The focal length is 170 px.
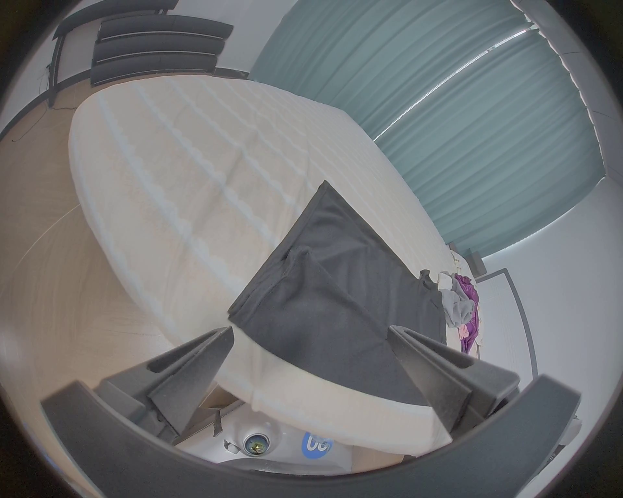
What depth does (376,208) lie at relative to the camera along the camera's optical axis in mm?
477

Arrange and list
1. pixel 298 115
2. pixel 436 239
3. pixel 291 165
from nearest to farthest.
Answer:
pixel 291 165
pixel 298 115
pixel 436 239

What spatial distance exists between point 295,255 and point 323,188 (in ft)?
0.600

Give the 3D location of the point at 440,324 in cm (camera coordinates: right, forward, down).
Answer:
(44.5, 45.7, 26.0)

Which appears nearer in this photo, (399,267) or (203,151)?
(203,151)

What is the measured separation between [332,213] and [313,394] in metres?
0.286

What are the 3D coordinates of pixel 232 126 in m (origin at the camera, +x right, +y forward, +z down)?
(-0.149, 0.255, -0.231)

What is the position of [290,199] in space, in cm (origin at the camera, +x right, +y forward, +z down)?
(-3.4, 26.5, -7.9)

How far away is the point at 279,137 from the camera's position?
0.331 metres

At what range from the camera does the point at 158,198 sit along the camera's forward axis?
140mm

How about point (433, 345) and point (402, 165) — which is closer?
point (433, 345)

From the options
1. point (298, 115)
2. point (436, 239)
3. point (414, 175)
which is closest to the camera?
point (298, 115)

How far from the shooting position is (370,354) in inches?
8.67

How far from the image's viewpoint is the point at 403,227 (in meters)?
0.574

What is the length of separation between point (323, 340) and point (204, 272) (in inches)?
6.09

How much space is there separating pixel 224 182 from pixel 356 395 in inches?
13.61

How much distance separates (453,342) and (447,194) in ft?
4.412

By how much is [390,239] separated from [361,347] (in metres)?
0.328

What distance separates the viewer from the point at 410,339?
7.2 centimetres

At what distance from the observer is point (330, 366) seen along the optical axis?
180 mm

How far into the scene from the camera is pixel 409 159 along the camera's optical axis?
1262 millimetres

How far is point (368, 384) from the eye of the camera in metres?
0.199

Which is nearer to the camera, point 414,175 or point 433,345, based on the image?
point 433,345
